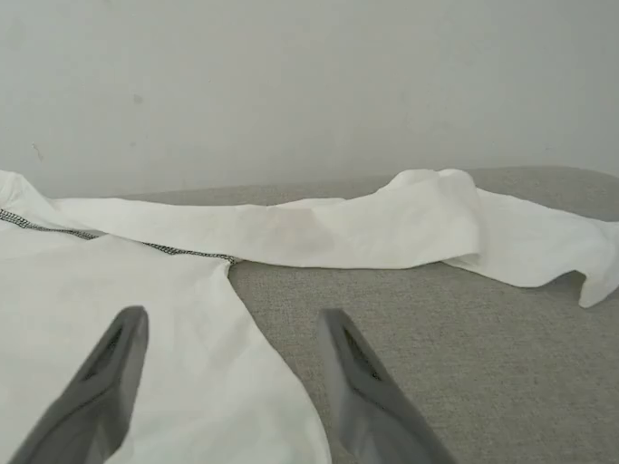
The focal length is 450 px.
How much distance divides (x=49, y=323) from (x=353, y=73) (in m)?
0.363

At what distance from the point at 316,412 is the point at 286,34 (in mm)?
358

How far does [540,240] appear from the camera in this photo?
0.299 m

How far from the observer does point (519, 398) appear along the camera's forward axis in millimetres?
210

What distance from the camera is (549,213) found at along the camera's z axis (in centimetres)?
32.5

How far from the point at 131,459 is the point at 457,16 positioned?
450 mm

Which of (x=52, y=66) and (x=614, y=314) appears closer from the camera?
(x=614, y=314)

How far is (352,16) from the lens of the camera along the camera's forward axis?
43.2 cm

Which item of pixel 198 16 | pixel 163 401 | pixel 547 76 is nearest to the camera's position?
pixel 163 401

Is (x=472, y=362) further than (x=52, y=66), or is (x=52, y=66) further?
(x=52, y=66)

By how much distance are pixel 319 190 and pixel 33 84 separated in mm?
310

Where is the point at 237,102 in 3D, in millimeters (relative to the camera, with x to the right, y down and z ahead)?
(-75, -132, 463)

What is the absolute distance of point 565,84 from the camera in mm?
499

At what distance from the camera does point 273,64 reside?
44.6 centimetres

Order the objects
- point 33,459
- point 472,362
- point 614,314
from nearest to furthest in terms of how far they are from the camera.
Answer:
point 33,459
point 472,362
point 614,314

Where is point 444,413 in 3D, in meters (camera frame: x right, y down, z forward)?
(0.057, 0.079, 0.199)

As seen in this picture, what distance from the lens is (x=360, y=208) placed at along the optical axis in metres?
0.306

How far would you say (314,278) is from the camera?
27.2 centimetres

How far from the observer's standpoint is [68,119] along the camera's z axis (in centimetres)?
44.6

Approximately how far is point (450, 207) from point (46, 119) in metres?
0.404

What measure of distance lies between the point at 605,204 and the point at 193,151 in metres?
0.375

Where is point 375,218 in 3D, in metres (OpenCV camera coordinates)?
(0.040, -0.008, 0.300)

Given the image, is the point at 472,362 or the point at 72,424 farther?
the point at 472,362
